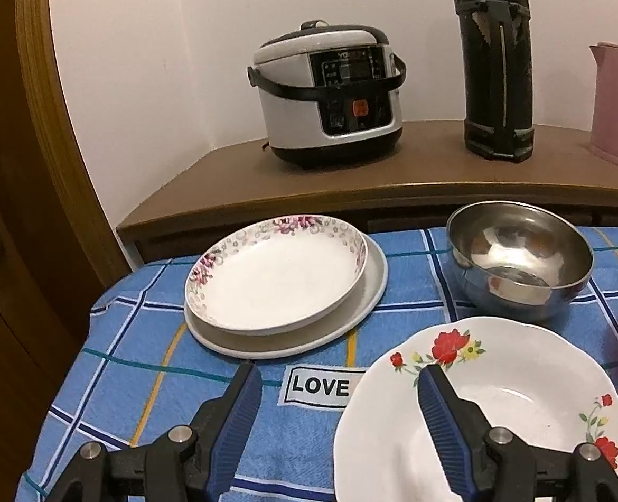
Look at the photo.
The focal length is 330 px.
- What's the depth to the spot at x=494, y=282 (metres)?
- Maybe 0.19m.
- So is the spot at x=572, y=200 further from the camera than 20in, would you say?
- no
